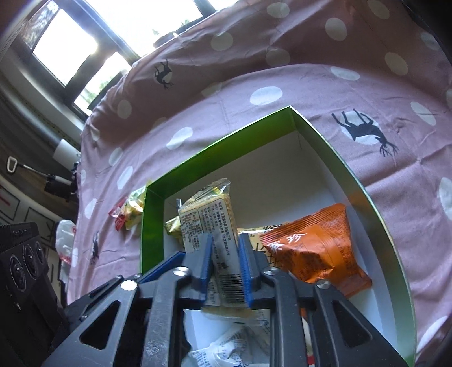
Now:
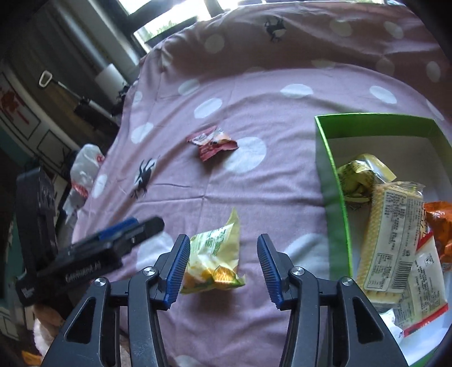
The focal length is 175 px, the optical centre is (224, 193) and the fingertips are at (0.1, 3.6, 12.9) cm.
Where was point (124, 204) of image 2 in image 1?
[89, 270]
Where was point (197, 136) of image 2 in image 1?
[115, 209]
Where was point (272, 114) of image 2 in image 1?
[159, 173]
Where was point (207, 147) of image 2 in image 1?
[118, 220]
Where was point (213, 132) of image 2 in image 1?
[123, 204]
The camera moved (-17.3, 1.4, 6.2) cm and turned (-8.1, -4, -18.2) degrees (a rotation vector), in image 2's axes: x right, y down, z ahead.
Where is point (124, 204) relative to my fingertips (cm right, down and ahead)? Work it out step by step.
Same point in image 1: (89, 270)
Lens distortion: too large to triangulate
Estimated depth ≈ 29.9 cm
Right of the camera ≈ -19.4 cm
Down from the camera ≈ 2.3 cm
From the fingertips = (right, down, depth) - fingertips = (-19.4, 2.3, 29.9) - (0.1, 3.6, 12.9) = (-19.5, -1.3, 17.0) cm
Would closing now pinch that exact spot? no
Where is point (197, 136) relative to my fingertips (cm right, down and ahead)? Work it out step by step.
Same point in image 1: (115, 209)
Lens distortion: too large to triangulate
Estimated depth ≈ 30.1 cm
Right of the camera ≈ -4.9 cm
Down from the camera ≈ -10.3 cm
From the fingertips = (right, down, depth) - fingertips = (-4.9, -10.3, 30.1) - (0.1, 3.6, 12.9) = (-5.0, -13.9, 17.2) cm
Would closing now pinch that exact spot? no
